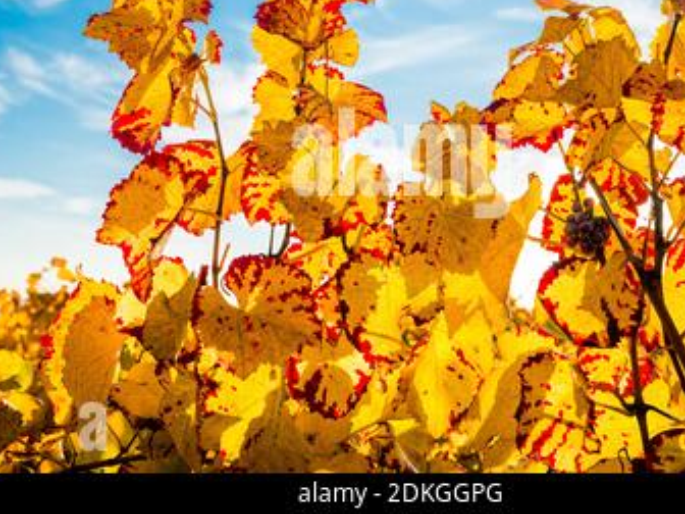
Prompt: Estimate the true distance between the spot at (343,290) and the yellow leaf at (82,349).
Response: 0.236 meters.

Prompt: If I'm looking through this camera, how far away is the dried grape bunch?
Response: 0.824 meters.

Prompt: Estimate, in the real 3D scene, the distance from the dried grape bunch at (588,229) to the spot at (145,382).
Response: 0.388 meters.

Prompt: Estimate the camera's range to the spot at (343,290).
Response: 0.806 meters.

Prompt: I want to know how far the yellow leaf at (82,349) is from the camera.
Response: 0.851 meters.

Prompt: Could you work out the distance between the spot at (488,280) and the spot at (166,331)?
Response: 0.256 meters.

